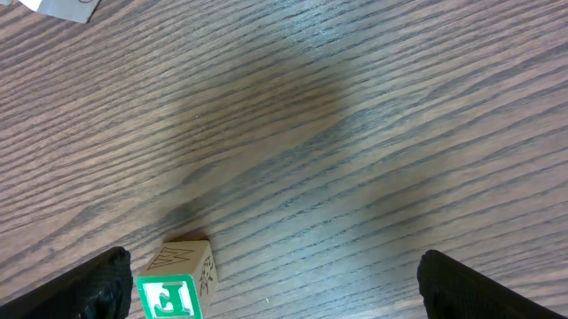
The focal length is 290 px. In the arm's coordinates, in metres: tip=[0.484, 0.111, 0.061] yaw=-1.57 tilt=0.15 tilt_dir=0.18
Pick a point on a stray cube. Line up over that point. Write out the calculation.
Stray cube: at (176, 280)
Where the gripper would land: (285, 189)
Gap right in the picture ≈ -0.052 m
Gap up in the picture ≈ -0.037 m
Picture right, in the arm's axes = (cos(yaw), sin(yaw)) = (cos(-1.57), sin(-1.57)) = (0.001, -1.000)
Picture up, in the arm's axes = (-sin(yaw), cos(yaw)) = (1.000, 0.001)
Move = gap right × picture right + gap up × picture up = -0.052 × (0.001, -1.000) + (-0.037) × (1.000, 0.001) = (-0.037, 0.052) m
Goal = tip + move = (0.484, 0.111) + (-0.037, 0.052) = (0.447, 0.163) m
Distance to move = √((-0.037)² + 0.052²) = 0.064 m
Lined up to begin with (within 0.02 m)? 0.064 ≥ 0.02, so no
